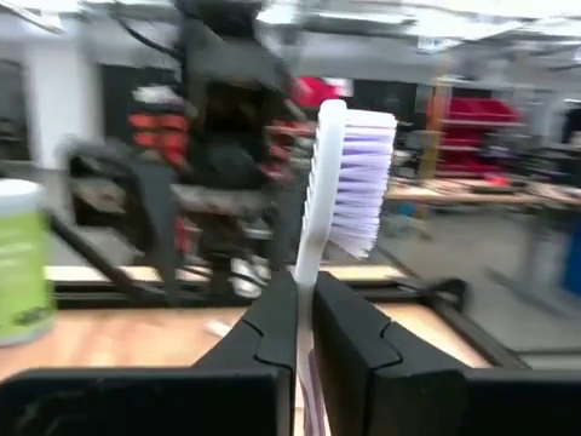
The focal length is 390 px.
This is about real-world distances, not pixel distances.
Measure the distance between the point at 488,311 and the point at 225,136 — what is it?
269.7 cm

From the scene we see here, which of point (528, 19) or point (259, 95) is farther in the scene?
point (528, 19)

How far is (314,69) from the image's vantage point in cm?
501.6

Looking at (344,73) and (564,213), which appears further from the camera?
(344,73)

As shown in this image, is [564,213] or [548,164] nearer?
[564,213]

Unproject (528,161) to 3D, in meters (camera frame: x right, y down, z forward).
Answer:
(1.809, -0.430, 3.085)

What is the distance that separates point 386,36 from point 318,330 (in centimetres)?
550.8

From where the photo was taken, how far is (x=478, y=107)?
451.9 cm

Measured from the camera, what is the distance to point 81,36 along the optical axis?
14.882ft

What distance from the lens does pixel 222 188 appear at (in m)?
0.244

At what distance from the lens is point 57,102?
468.3 cm

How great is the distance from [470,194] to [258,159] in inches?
94.07

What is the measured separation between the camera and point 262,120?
0.791 ft

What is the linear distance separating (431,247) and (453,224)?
96.2 cm

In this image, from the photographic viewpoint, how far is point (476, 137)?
4449mm

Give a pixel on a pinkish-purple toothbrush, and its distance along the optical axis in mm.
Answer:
(332, 170), 87 mm

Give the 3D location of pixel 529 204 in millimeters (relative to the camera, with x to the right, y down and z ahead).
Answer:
(1398, -82, 2372)

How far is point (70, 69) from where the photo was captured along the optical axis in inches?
182.72
